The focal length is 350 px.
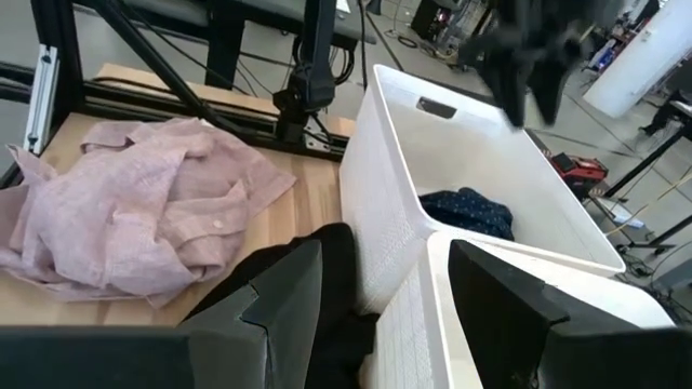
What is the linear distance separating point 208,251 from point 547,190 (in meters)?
0.501

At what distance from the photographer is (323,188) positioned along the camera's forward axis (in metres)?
0.665

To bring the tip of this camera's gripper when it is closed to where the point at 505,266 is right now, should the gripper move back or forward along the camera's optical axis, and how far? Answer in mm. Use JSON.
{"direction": "back", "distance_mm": 27}

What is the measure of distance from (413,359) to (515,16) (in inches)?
14.12

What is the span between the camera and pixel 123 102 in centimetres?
61.3

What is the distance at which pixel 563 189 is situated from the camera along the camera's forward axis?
1.718 feet

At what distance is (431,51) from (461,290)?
5189mm

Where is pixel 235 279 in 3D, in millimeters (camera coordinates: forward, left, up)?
(448, 149, -106)

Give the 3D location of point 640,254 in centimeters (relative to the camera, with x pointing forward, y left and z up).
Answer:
(278.9, -232.8, -46.6)

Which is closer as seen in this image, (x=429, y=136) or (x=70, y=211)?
(x=70, y=211)

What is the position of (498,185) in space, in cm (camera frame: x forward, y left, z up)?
(64.6, -27.3, 2.1)

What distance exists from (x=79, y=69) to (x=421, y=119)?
1.881 ft

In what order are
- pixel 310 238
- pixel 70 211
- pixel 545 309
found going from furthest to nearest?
pixel 310 238 > pixel 70 211 > pixel 545 309

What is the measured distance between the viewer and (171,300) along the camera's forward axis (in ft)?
1.369

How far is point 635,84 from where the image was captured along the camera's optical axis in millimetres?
4213

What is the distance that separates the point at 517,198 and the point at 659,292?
2820 mm

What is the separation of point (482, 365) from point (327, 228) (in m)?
0.430

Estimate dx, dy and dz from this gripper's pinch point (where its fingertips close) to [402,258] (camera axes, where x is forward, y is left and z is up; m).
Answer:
(0.269, -0.045, -0.049)

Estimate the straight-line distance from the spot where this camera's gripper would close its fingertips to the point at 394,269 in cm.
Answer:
29.6

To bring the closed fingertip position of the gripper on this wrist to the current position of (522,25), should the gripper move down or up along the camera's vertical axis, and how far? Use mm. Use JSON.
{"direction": "up", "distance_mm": 199}

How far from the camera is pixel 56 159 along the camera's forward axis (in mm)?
497

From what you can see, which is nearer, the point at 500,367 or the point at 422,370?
the point at 500,367

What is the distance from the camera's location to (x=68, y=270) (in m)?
0.343

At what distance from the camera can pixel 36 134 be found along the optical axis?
1.612 feet

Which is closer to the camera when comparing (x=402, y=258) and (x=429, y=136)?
(x=402, y=258)

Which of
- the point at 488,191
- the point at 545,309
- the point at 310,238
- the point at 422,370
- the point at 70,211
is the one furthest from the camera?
the point at 488,191

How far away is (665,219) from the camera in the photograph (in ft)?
9.632
